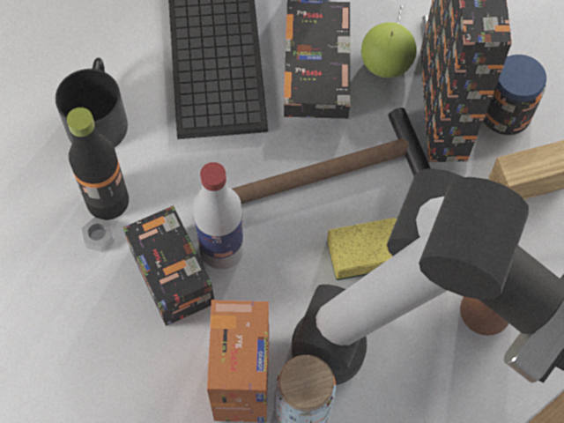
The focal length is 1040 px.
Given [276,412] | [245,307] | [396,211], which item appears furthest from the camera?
[396,211]

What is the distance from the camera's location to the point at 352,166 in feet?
4.741

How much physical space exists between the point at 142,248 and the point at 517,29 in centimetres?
66.7

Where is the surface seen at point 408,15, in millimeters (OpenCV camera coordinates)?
(192, -297, 1574)

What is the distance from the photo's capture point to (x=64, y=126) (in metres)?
1.437

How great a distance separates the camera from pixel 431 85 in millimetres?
1441

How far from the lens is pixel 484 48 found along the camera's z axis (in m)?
1.207

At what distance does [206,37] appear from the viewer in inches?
60.55

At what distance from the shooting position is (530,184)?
1.404 m

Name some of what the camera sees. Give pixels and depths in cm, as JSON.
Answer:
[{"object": "sponge", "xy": [359, 248], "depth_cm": 137.7}, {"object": "box", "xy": [461, 71], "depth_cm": 125.2}]

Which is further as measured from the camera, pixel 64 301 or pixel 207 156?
pixel 207 156

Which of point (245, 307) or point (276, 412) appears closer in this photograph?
point (245, 307)

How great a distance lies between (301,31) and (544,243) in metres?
0.460

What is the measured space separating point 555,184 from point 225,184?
49.3 centimetres

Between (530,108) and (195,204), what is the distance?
48.7 centimetres

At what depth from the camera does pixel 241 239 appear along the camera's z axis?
136.2 centimetres

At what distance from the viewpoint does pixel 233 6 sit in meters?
1.557

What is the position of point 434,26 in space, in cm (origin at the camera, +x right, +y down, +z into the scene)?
(20.7, -25.0, 140.7)
